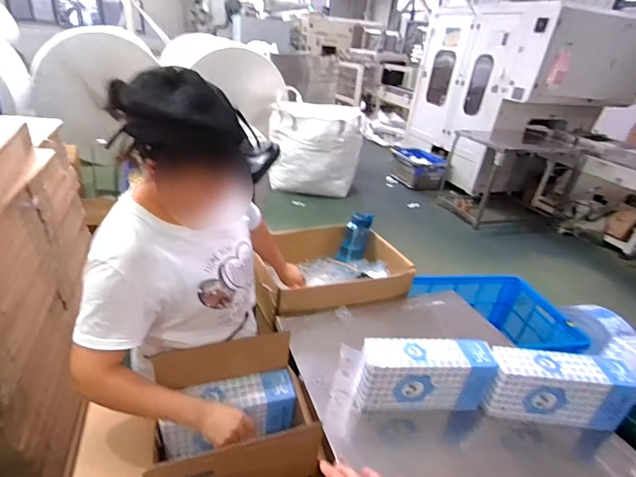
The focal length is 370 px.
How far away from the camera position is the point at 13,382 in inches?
39.87

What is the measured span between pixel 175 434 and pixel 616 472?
1.141 m

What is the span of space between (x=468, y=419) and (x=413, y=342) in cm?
27.5

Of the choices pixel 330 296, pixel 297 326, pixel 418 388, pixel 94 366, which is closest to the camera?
pixel 94 366

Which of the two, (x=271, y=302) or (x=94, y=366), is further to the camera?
(x=271, y=302)

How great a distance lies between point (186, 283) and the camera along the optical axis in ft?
2.511

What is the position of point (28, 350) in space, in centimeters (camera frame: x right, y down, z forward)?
(-92.1, 35.6, 113.4)

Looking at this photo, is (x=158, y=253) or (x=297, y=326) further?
(x=297, y=326)

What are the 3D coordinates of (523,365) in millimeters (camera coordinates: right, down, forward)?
(531, 332, 997)

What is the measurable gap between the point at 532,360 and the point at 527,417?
158 millimetres

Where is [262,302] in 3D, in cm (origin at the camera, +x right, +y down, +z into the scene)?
(-20.7, 23.5, 136.4)

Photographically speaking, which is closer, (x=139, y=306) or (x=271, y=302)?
(x=139, y=306)

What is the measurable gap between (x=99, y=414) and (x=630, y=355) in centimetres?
137.1

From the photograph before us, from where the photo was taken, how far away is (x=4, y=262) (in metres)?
1.030

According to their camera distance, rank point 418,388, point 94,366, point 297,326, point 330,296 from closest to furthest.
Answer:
1. point 94,366
2. point 418,388
3. point 297,326
4. point 330,296

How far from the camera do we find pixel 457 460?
1.026 meters

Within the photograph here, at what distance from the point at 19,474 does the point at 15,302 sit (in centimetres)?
50.4

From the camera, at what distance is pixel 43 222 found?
1367 mm

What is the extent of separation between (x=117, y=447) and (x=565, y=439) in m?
1.142

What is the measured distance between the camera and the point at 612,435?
3.469 ft

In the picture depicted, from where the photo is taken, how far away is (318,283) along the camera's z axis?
1.673 m

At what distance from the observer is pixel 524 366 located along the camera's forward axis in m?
0.994

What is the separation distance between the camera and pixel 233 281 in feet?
2.880
